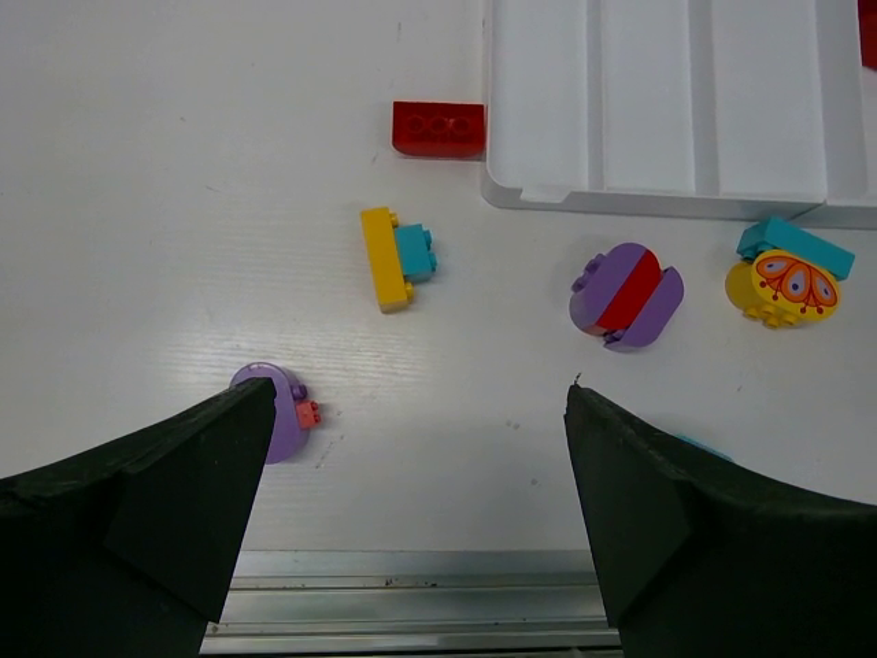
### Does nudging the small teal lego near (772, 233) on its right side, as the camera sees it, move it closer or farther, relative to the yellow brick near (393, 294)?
Closer

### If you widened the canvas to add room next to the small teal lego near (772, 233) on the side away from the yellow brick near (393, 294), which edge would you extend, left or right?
Right

